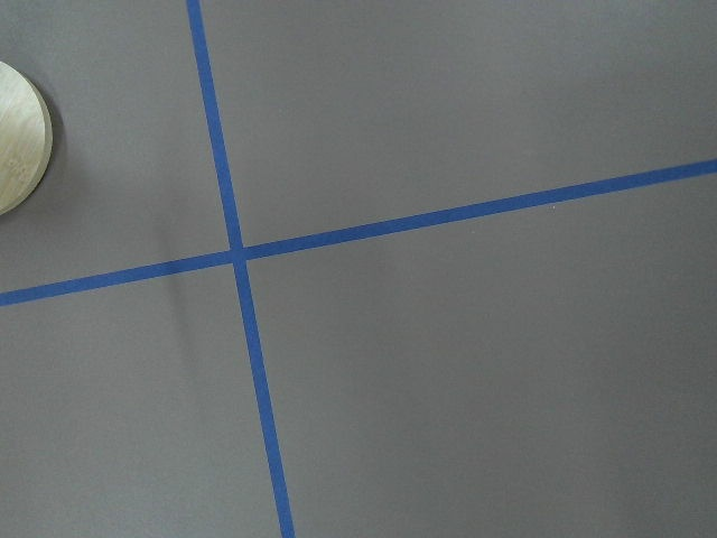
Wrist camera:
Find the distance between point (441, 207) and point (667, 330). Use cm.
Answer: Roughly 19.2 cm.
Find the distance between point (214, 487) and the camera. Use cm.
Answer: Looks like 40.0 cm.
Report the depth value at point (231, 191). Use cm.
Answer: Around 40.3 cm.
What's the depth to point (667, 330) in cm?
Answer: The camera is 39.1 cm from point (667, 330).
Give the depth of point (47, 243) relative to the camera. Use cm.
Answer: It's roughly 40.7 cm from the lens.
Depth reading at point (234, 418) in cm?
Answer: Around 40.1 cm.
Estimate the camera's range to point (441, 207). Use cm.
Answer: I'd say 39.8 cm.
Range to point (163, 416) in cm?
Answer: Looks like 40.2 cm.
